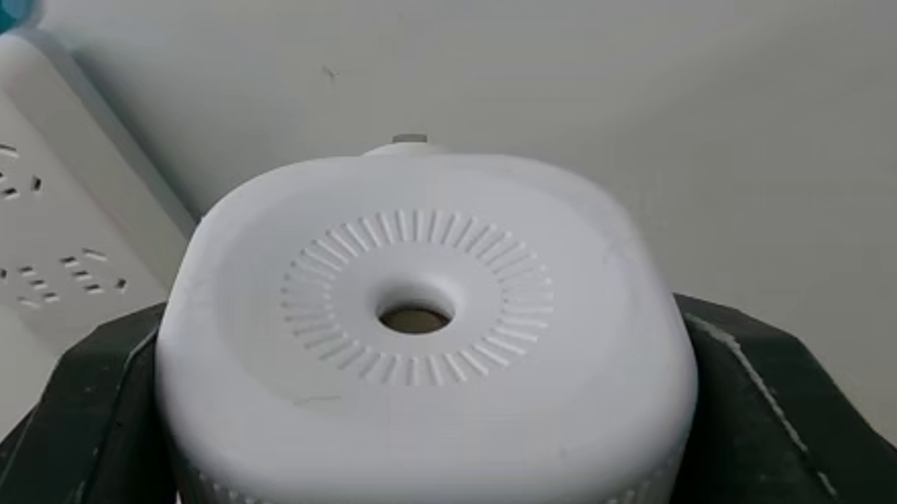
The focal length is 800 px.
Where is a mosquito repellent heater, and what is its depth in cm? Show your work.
Pixel: (426, 362)
Edge pixels: (167, 424), (688, 424)
Apparent size = 688 - 167 = 521 px
True size ≈ 4.9 cm
Distance = focal length · true size / apparent size = 800 · 4.9 / 521 = 7.5 cm
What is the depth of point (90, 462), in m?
0.065
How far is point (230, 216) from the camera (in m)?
0.098
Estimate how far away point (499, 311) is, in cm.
8.7
